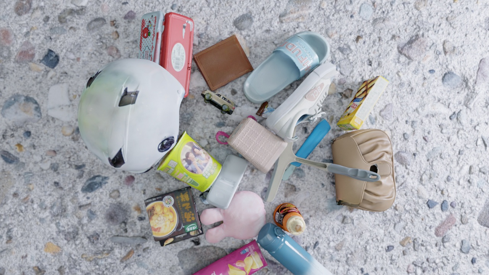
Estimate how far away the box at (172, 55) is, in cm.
85.4
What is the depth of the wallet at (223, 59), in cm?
87.1
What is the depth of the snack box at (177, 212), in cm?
85.1
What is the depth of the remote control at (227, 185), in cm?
83.4
